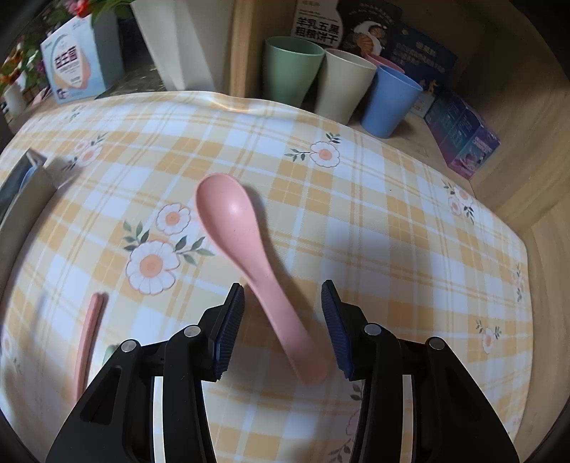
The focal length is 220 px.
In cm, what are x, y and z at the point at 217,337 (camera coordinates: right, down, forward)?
(-2.4, 3.8, 7.4)

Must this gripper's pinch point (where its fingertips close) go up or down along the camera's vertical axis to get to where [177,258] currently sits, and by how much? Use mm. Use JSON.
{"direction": "up", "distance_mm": 23}

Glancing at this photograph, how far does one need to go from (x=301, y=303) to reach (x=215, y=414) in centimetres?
8.7

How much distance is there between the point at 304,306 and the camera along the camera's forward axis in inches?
5.13

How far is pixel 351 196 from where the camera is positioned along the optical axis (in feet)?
0.592

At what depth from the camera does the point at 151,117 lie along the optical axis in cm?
19.3

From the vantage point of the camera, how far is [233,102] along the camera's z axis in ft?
0.680

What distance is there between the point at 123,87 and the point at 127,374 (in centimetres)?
52.1

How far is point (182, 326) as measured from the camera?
11.2 centimetres

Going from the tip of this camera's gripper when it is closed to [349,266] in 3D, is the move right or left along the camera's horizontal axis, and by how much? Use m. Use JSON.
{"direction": "right", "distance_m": 0.047}

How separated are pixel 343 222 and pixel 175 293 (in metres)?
0.130

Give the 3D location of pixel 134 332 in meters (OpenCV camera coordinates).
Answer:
(-0.089, 0.058, 0.103)

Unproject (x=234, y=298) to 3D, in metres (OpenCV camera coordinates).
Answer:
(-0.023, 0.030, 0.103)

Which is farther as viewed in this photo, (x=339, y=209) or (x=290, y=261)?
(x=339, y=209)

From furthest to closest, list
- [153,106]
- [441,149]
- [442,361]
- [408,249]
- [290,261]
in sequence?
[441,149] > [153,106] > [408,249] > [290,261] > [442,361]

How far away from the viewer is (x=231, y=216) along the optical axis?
0.140m

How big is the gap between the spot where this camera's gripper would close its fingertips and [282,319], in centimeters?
2.1

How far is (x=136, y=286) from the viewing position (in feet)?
0.383

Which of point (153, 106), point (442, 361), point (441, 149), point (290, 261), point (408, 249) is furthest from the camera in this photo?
point (441, 149)

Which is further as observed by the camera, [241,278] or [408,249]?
[408,249]

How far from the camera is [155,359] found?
0.064 meters

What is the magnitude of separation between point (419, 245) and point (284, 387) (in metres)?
0.158

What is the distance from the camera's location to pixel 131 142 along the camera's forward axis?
6.89 inches

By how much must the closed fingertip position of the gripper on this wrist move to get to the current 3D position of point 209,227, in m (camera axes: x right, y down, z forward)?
(-0.046, -0.043, 0.005)

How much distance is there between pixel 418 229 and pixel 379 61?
0.934 ft

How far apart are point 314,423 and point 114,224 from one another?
193mm

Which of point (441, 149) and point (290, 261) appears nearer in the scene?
point (290, 261)
